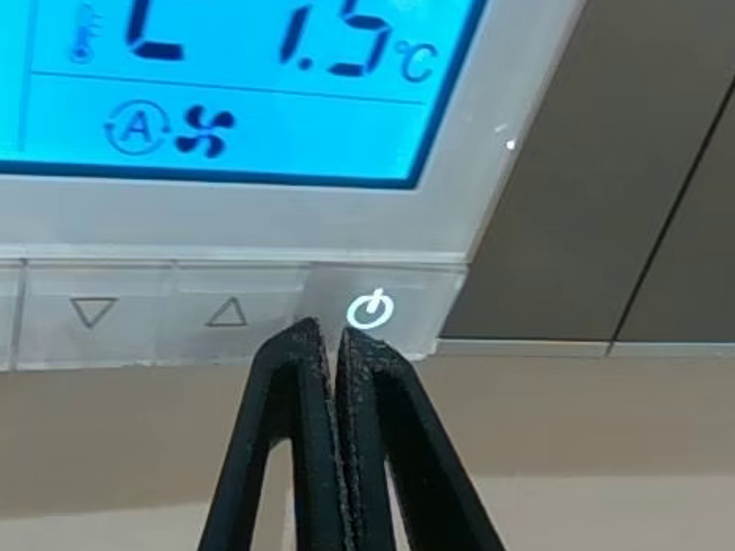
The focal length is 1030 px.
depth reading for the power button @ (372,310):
5.2 in
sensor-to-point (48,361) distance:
4.6 in
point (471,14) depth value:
4.4 in
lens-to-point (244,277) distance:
4.8 in
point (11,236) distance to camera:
4.2 in
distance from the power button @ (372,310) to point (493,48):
1.4 in
